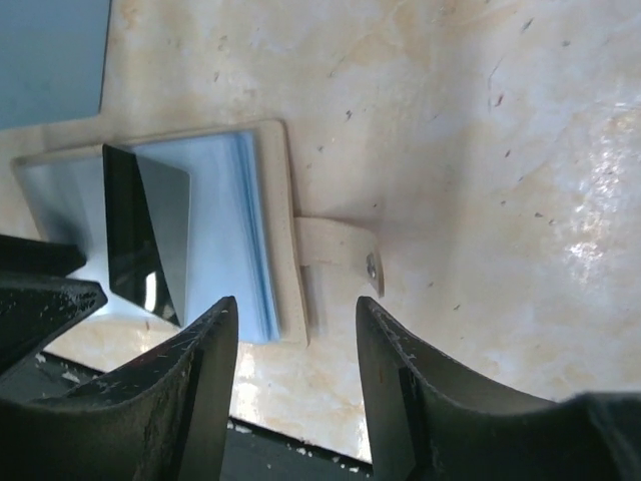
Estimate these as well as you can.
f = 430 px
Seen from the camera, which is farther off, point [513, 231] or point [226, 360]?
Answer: point [513, 231]
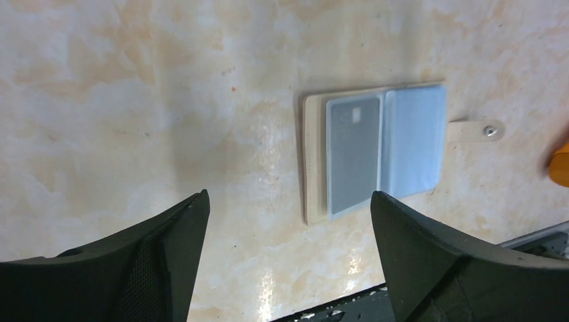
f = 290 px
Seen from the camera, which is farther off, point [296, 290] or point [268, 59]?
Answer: point [296, 290]
